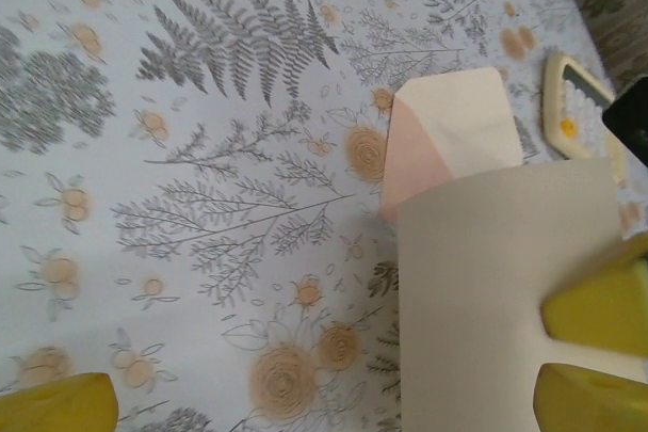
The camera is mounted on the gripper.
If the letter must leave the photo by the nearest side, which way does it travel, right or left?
Right
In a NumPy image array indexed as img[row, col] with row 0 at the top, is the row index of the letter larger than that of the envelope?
Yes
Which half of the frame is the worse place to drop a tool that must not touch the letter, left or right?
Right
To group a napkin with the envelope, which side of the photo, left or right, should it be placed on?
Right
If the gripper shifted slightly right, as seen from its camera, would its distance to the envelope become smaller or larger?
Smaller
